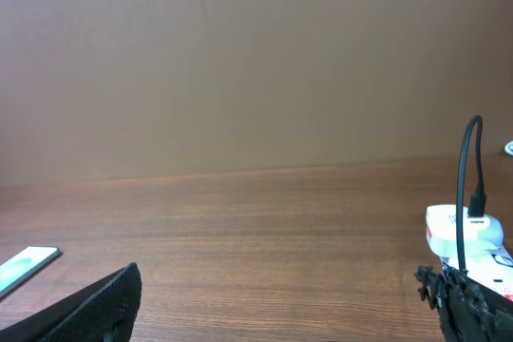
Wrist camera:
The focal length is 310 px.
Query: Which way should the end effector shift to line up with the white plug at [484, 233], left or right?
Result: right
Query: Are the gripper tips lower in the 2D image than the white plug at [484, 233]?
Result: yes
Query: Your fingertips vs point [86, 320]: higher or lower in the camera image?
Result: higher
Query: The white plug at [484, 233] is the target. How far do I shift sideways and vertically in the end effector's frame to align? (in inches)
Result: 7.7 in right, then 4.6 in down
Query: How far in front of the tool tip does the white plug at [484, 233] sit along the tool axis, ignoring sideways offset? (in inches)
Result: about 7.3 in
